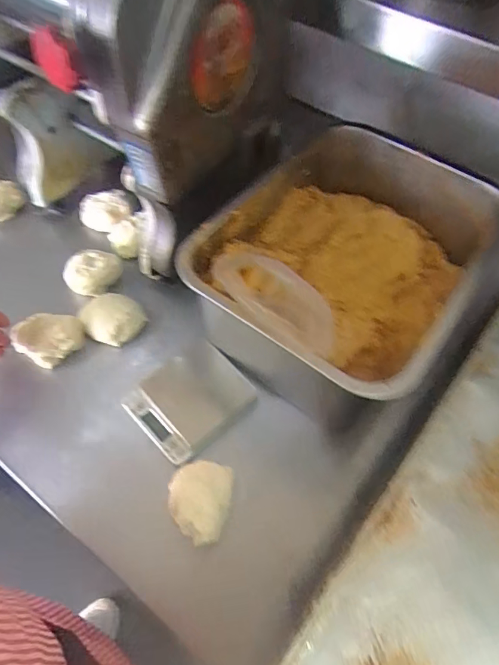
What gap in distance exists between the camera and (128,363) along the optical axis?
1.832 feet

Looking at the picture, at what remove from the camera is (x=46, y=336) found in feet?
1.70

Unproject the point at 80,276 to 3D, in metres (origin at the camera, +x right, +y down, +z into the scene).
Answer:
(-0.218, -0.073, 0.577)

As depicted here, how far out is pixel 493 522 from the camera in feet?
1.22

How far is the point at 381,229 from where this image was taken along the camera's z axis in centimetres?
59.1

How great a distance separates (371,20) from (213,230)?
0.41m

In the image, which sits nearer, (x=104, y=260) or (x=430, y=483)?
(x=430, y=483)

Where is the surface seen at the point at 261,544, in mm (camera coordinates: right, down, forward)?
(15, 271, 573)

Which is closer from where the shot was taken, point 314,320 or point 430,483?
point 314,320

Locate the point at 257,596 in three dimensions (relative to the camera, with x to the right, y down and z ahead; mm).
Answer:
(10, 335, 568)

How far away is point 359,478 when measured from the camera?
1.771 feet

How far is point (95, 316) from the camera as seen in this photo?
537 millimetres

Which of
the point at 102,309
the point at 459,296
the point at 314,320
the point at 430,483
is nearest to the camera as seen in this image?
the point at 314,320

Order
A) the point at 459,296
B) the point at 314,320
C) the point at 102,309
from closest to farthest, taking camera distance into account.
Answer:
the point at 314,320 → the point at 459,296 → the point at 102,309

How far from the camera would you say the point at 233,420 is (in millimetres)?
509

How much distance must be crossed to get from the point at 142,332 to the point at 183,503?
226 mm

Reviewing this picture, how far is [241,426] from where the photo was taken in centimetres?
55.0

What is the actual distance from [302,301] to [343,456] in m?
0.28

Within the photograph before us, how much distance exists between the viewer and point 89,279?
58.0 centimetres

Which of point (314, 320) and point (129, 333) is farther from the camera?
point (129, 333)

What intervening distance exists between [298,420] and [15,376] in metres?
0.35

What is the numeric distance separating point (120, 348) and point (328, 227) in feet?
1.01

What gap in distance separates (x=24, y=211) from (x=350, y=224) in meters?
0.49
